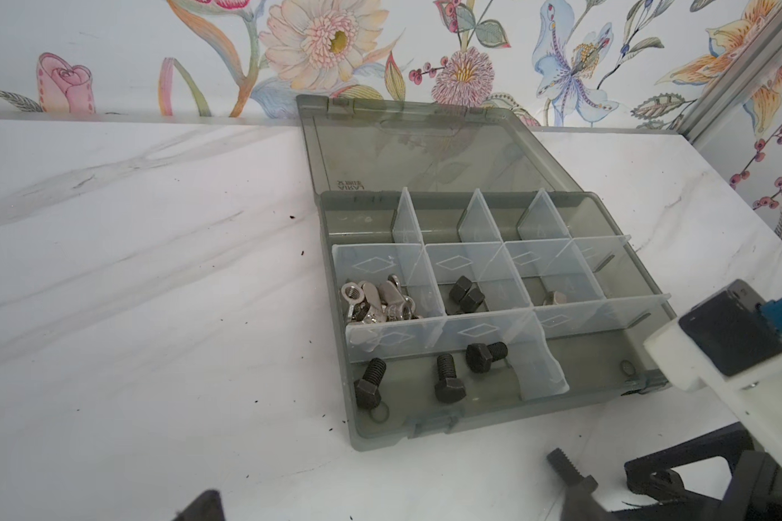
[request] Plotting raw top-origin pixel (x, y) centers on a standard y-up chart, which point sits nearer the chart's bottom, the black screw at (368, 396) or the lid?
[reply] the lid
[request] If depth is the z coordinate along the optical axis, pointing away from the lens, is the depth of the lid lower than that of the black screw at (368, 396)?
[reply] no
